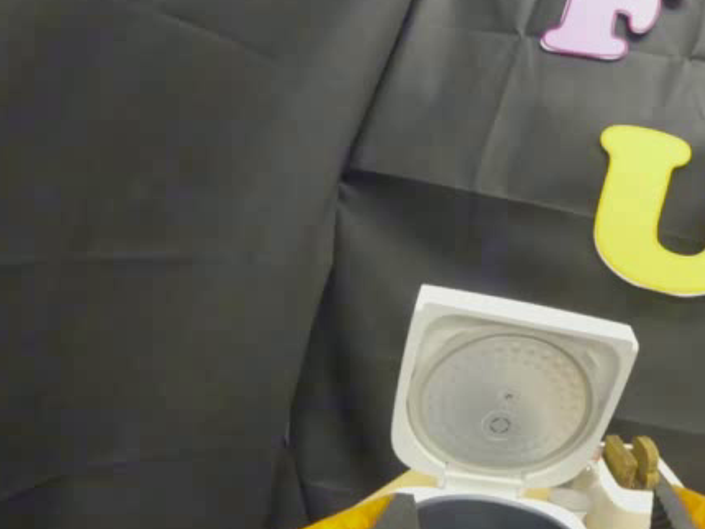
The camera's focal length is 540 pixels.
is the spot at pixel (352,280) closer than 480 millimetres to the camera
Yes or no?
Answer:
no
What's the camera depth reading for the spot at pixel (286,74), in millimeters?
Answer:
That's 972 millimetres.
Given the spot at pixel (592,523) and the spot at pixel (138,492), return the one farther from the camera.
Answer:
It's the spot at pixel (138,492).
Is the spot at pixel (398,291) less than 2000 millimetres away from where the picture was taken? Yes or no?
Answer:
yes
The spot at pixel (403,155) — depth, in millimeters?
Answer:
Somewhere near 1136 millimetres.
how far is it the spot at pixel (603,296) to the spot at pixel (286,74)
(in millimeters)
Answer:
Straight line: 790 millimetres.
